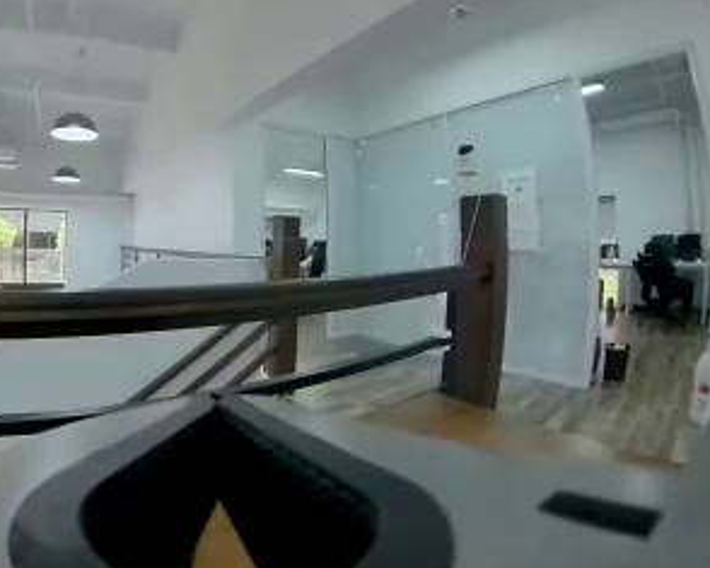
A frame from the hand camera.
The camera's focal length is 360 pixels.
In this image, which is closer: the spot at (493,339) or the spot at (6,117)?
the spot at (493,339)
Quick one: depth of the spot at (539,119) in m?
3.06 meters
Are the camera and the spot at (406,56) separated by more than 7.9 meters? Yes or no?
no
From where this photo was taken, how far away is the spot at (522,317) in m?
3.43 meters
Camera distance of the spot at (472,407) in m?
0.98 meters
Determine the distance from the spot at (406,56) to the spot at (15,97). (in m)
5.60 meters
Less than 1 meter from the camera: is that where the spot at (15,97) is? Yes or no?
no
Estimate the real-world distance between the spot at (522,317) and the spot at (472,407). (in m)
2.73 meters
